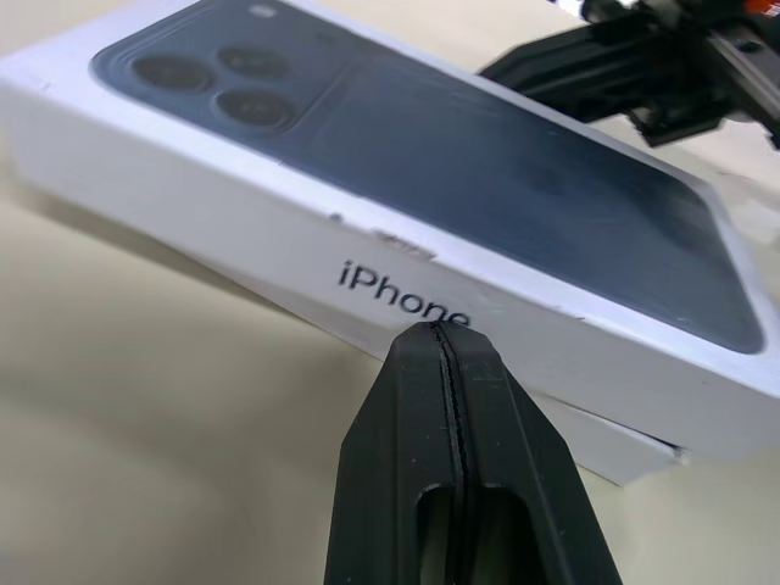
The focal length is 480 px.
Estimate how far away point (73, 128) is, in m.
0.092
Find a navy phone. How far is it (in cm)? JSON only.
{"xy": [356, 115], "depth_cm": 11.8}
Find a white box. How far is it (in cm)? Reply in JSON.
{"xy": [290, 234], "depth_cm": 9.3}
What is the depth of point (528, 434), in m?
0.064
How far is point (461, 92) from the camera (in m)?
0.148
